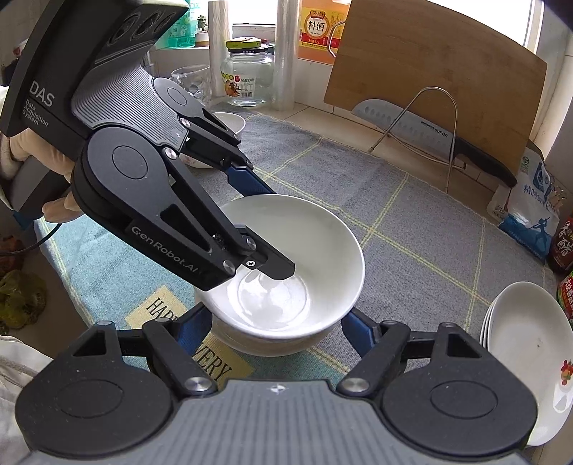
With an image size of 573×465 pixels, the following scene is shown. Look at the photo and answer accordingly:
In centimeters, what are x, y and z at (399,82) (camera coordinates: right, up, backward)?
(19.5, 25.7, -33.2)

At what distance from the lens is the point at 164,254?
0.101 m

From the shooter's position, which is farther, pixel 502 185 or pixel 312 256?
pixel 502 185

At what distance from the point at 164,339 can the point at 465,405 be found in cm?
8.8

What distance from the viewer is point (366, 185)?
34.7cm

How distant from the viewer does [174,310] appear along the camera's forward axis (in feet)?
0.743

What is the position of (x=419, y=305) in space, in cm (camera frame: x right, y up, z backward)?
(14.4, -6.0, -23.6)

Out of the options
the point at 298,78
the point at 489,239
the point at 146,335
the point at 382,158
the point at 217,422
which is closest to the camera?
the point at 217,422

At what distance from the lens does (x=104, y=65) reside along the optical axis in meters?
0.075

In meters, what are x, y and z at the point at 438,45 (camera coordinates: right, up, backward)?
(0.253, 0.312, -0.268)

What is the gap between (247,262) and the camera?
5.68 inches

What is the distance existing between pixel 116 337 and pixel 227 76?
0.533 meters

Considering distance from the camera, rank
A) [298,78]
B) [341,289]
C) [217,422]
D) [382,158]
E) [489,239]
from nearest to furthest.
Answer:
[217,422], [341,289], [489,239], [382,158], [298,78]

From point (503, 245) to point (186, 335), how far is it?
1.381ft

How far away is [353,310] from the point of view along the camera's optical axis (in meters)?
0.131

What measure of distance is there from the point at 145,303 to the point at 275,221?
149mm

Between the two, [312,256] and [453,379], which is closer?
[453,379]

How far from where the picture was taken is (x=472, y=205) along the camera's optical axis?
0.346 m

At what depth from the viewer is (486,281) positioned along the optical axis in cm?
25.3

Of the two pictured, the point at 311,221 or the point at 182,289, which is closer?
the point at 311,221

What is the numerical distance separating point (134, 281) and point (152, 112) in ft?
0.589

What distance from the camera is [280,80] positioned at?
458mm
